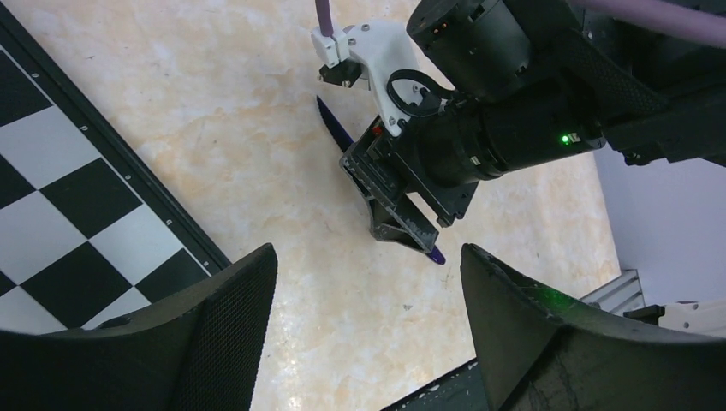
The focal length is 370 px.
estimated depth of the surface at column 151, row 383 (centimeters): 6.3
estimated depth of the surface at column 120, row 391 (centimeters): 5.7
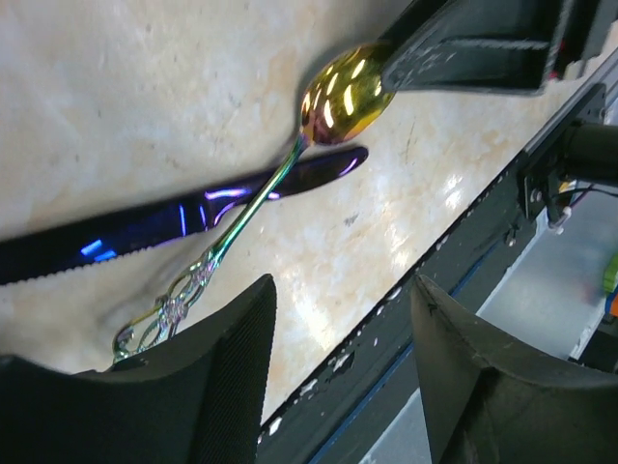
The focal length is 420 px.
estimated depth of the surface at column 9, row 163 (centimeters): 14.7
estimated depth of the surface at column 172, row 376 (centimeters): 6.5
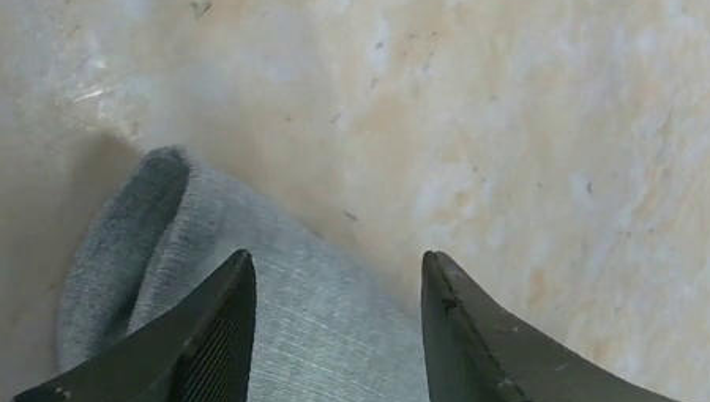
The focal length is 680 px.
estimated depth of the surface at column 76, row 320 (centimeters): 16.3
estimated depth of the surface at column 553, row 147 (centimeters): 30.5
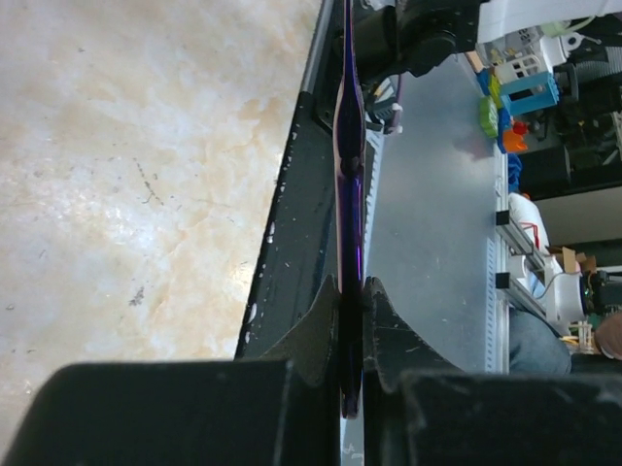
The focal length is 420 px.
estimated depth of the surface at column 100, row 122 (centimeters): 25.2
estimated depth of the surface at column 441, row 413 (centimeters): 3.0
